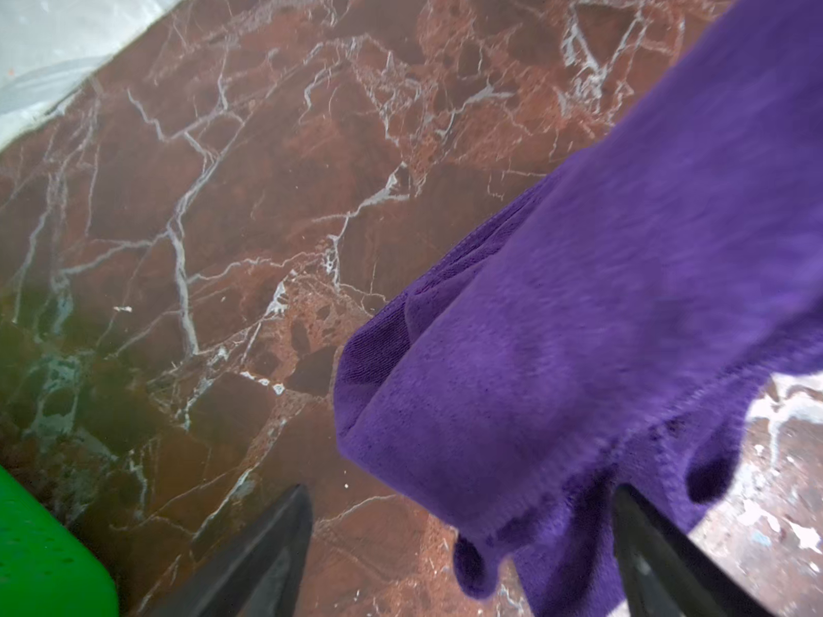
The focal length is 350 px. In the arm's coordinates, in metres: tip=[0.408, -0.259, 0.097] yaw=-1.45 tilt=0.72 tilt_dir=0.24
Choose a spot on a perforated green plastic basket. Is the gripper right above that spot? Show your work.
Perforated green plastic basket: at (67, 583)
Where the gripper would land: (475, 458)
Gap right in the image ≈ -0.184 m
Gap up in the image ≈ -0.048 m
Image right, in the arm's axes = (cos(yaw), sin(yaw)) = (cos(-1.45), sin(-1.45)) = (0.121, -0.993)
Image up, in the arm's axes = (-sin(yaw), cos(yaw)) = (0.993, 0.121)
Move = gap right × image right + gap up × image up = -0.184 × (0.121, -0.993) + (-0.048) × (0.993, 0.121) = (-0.070, 0.177) m
Target = tip + move = (0.408, -0.259) + (-0.070, 0.177) = (0.338, -0.082) m
Length of the move = √((-0.070)² + 0.177²) = 0.190 m
Lined up (within 0.02 m)? 0.190 ≥ 0.02, so no
